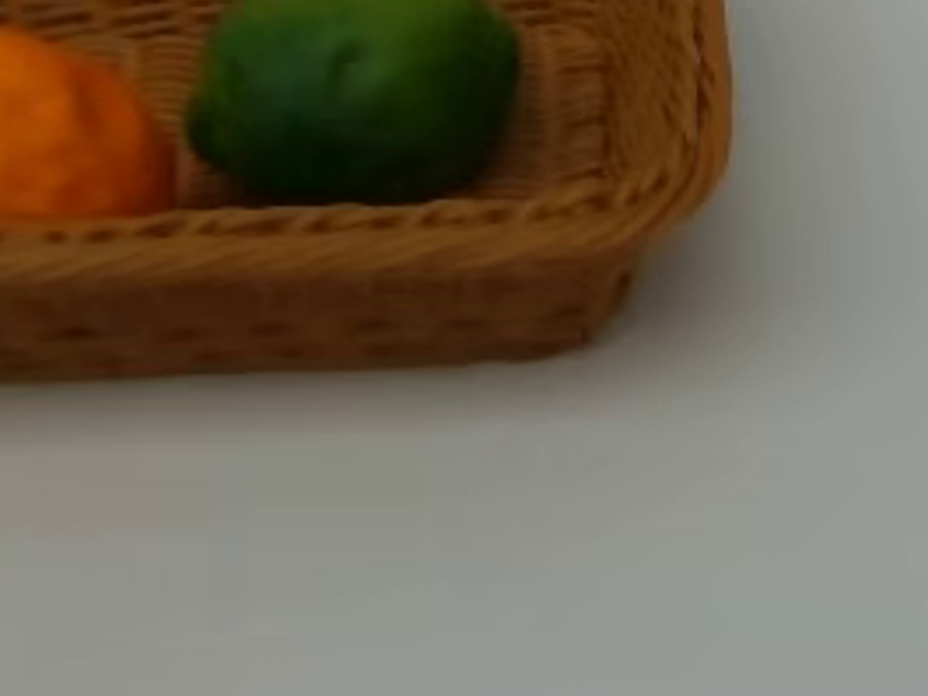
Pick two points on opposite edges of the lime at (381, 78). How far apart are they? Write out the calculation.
Real size: about 8.2 cm
Endpoints: (201, 78), (516, 78)
Size in pixels = 516 - 201 = 315 px
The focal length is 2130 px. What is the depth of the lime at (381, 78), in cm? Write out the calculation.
Distance = focal length * real size / size in pixels = 2130 * 8.2 / 315 = 55.4 cm
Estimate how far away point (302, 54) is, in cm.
54.4
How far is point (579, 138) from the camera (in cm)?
61.3
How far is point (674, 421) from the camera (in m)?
0.539
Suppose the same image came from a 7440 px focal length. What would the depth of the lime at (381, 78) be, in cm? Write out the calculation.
Distance = focal length * real size / size in pixels = 7440 * 8.2 / 315 = 193.7 cm
